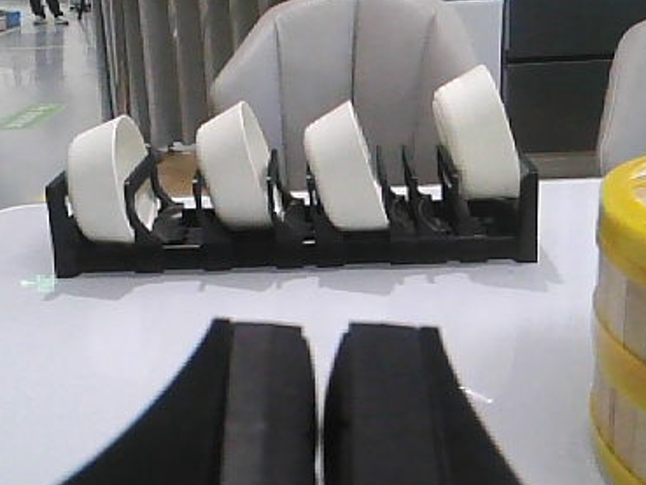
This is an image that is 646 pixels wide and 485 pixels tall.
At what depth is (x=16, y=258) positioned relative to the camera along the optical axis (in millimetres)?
777

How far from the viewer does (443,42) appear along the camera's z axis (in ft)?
4.752

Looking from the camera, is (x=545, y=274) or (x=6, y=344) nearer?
(x=6, y=344)

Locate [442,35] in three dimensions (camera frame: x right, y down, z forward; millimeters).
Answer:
(204, -354, 1454)

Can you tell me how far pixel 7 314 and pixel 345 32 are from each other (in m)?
1.015

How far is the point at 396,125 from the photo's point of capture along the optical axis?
1.507 metres

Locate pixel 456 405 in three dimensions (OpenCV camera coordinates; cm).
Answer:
(1.7, 2.1, 11.2)

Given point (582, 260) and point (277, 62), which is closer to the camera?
point (582, 260)

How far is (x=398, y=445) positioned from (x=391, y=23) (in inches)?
57.69

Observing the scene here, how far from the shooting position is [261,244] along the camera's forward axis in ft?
2.355

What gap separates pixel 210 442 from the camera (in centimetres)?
9.8

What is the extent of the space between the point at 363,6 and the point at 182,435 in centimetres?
149.9

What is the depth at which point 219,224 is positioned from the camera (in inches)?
29.79

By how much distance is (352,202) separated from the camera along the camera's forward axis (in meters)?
0.709

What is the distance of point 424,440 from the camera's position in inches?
4.02

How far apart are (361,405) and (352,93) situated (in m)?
1.467

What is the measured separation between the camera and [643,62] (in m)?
1.052

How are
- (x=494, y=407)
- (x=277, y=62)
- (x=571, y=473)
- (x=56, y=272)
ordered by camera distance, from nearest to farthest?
(x=571, y=473) → (x=494, y=407) → (x=56, y=272) → (x=277, y=62)

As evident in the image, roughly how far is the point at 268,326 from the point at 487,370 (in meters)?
0.443

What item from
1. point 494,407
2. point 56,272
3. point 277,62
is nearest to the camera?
point 494,407

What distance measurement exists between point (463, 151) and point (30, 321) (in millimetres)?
363

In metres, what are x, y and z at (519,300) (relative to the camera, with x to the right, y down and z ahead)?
(0.147, 0.043, 0.650)

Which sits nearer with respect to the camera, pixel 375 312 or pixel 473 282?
pixel 375 312
